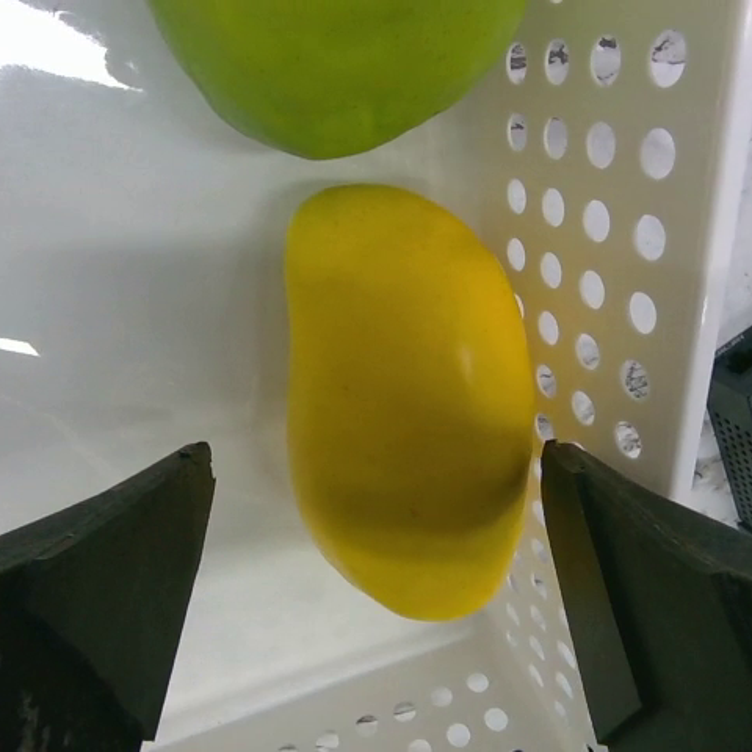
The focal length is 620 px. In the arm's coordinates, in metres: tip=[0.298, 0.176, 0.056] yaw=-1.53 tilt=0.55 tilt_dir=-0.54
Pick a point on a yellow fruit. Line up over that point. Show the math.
Yellow fruit: pixel (409, 408)
Where the gripper would land: (380, 460)
Offset right in the image ≈ 0.005 m
Offset up in the image ≈ 0.019 m
Image right, in the arm's axes = (cos(yaw), sin(yaw)) = (cos(-1.53), sin(-1.53)) = (0.041, -0.999)
Image up, in the arm's axes = (-sin(yaw), cos(yaw)) = (0.999, 0.041)
Move = offset right × image right + offset up × image up = 0.005 × (0.041, -0.999) + 0.019 × (0.999, 0.041) = (0.019, -0.004) m
Goal = tip + move = (0.298, 0.176) + (0.019, -0.004) = (0.317, 0.172) m
Distance to move = √(0.019² + (-0.004)²) = 0.019 m
Lined up before the move (within 0.02 m)? 0.019 < 0.02, so yes
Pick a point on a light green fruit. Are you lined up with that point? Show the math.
Light green fruit: pixel (329, 65)
Where the gripper would land: (380, 460)
Offset right in the image ≈ -0.012 m
Offset up in the image ≈ 0.085 m
Image right, in the arm's axes = (cos(yaw), sin(yaw)) = (cos(-1.53), sin(-1.53)) = (0.041, -0.999)
Image up, in the arm's axes = (-sin(yaw), cos(yaw)) = (0.999, 0.041)
Move = offset right × image right + offset up × image up = -0.012 × (0.041, -0.999) + 0.085 × (0.999, 0.041) = (0.084, 0.015) m
Goal = tip + move = (0.298, 0.176) + (0.084, 0.015) = (0.382, 0.191) m
Distance to move = √(0.084² + 0.015²) = 0.085 m
Lined up (within 0.02 m)? 0.085 ≥ 0.02, so no
